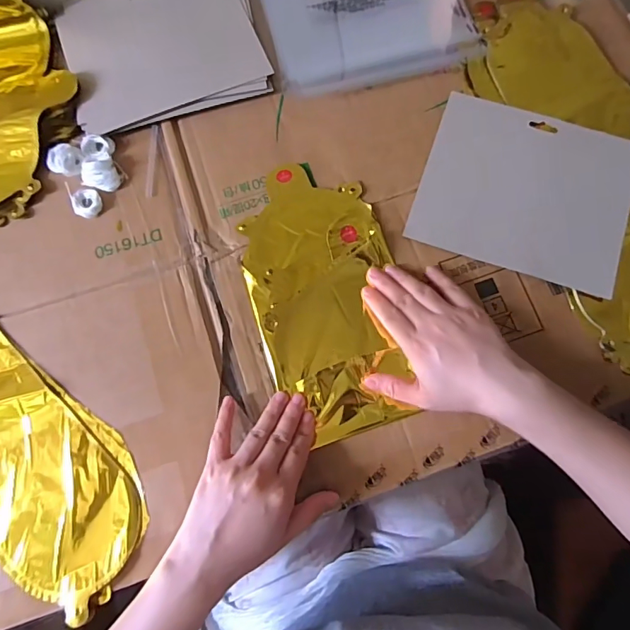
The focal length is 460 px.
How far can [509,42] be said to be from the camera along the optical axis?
0.469 m

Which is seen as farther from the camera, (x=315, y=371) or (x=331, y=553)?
(x=331, y=553)

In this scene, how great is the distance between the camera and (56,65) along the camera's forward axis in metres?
0.488

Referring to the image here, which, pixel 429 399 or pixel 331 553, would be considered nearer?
pixel 429 399

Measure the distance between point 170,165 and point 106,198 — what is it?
0.070m

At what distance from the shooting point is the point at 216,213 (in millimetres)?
442

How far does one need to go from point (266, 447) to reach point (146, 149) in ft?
1.046

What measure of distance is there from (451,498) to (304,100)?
451mm

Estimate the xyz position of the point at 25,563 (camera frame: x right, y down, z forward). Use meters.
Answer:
(-0.230, 0.197, 0.379)

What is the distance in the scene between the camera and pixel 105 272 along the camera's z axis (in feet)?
1.420

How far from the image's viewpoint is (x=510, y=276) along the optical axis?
0.412 meters

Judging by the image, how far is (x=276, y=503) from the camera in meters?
0.342

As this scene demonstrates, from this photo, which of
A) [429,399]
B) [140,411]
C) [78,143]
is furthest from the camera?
[78,143]

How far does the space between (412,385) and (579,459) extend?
0.433 feet

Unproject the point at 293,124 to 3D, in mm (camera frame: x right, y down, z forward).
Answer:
(-22, -195, 462)

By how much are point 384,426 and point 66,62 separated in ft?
1.629

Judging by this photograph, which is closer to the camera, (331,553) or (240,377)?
(240,377)

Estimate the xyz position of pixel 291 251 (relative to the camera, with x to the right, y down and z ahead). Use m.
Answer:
(-0.021, -0.060, 0.426)

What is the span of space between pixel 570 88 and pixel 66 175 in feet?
1.702

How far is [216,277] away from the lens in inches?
16.84

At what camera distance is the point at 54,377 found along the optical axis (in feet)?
1.350

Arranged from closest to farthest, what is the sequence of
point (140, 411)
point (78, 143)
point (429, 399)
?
point (429, 399) < point (140, 411) < point (78, 143)

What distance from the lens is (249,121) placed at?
466 mm
